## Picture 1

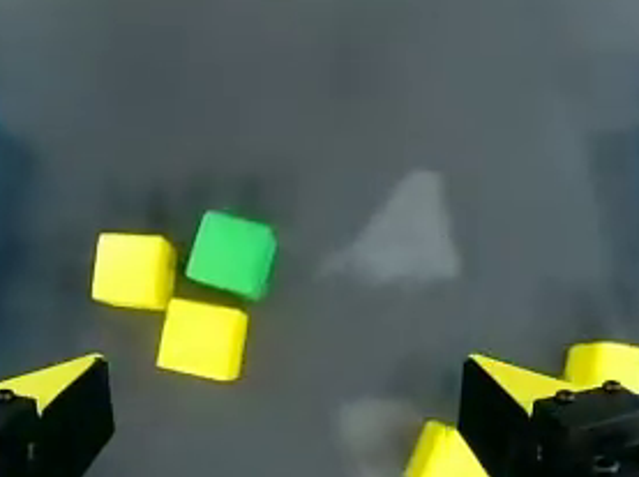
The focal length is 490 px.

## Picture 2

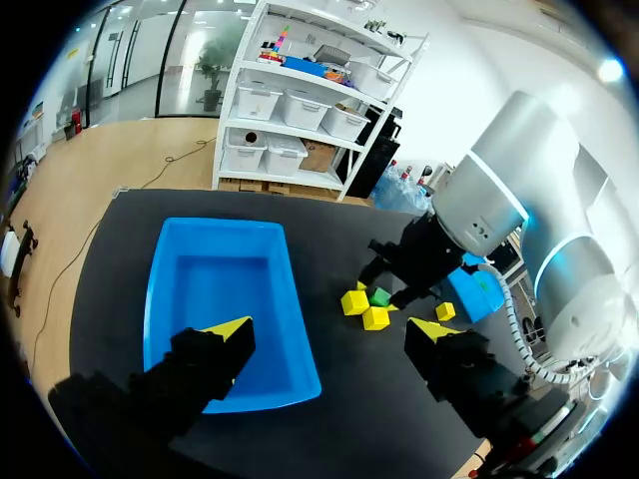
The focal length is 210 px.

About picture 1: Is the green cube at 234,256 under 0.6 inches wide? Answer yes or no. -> no
